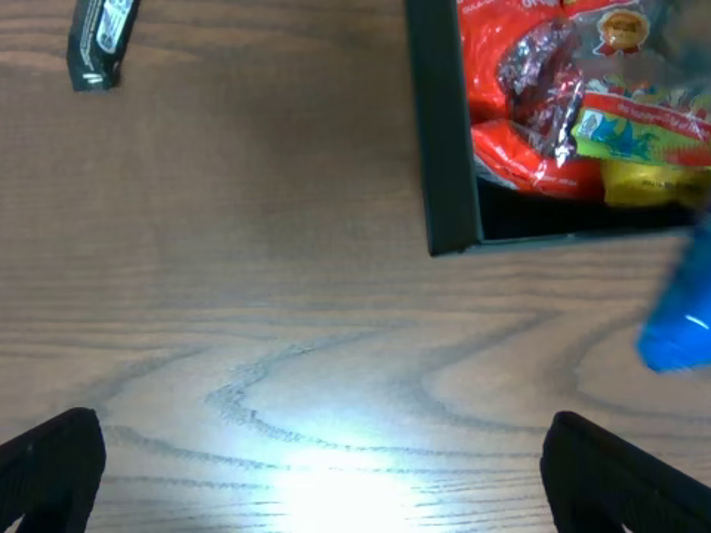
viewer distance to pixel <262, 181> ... 0.297 meters.
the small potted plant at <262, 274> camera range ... Not in the image.
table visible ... Yes.
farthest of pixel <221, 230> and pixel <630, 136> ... Pixel <221, 230>.
